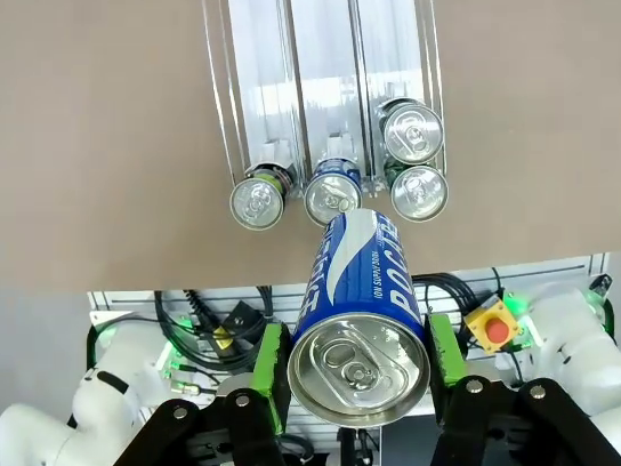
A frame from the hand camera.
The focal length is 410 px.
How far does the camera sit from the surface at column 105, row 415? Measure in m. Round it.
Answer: Approximately 0.55 meters.
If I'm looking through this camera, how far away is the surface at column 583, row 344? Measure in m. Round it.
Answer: Approximately 0.53 meters.
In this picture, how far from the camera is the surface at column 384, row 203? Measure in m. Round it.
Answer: Approximately 0.51 meters.
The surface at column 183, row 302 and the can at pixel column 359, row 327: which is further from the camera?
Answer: The surface at column 183, row 302.
